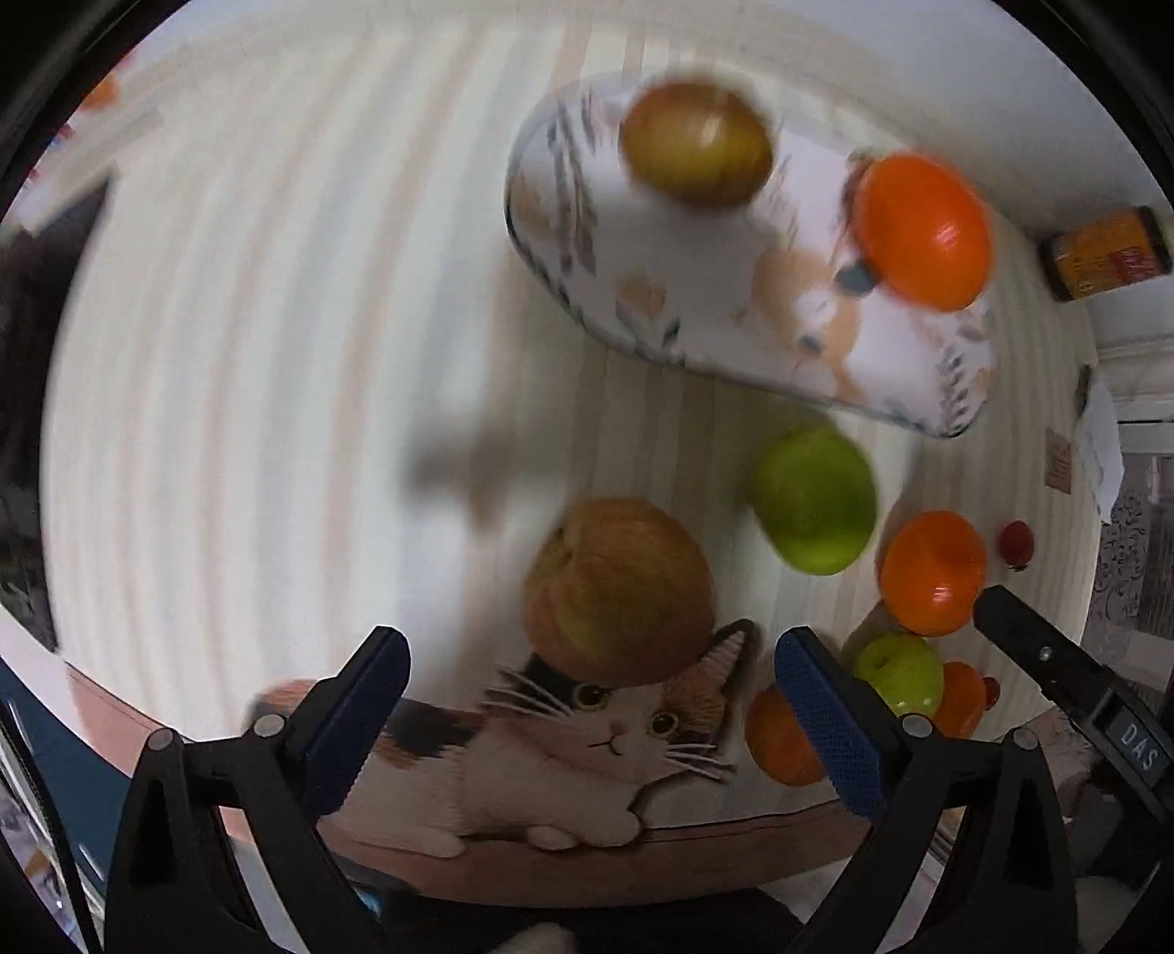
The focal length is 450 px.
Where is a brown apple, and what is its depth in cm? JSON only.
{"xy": [618, 587], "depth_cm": 12.9}
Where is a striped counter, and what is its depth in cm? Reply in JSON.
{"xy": [220, 367], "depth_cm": 15.4}
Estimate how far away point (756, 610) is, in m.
0.190
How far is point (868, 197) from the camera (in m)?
0.145
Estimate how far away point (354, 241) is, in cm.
15.9
